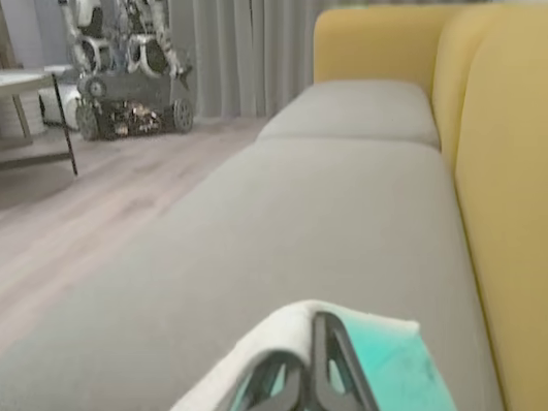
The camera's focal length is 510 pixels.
### i need the depth for the surface at column 49, row 275
Use m. Just the number.
1.50

### What's the straight distance from the surface at column 212, row 346 over to the surface at column 125, row 153 in m? Just the number.
2.52

### The surface at column 219, row 101 to the surface at column 126, row 129, how far in m? Just the number.
0.80

### Looking at this photo, what's the depth of the surface at column 125, row 153 in m? Just the number.
2.88

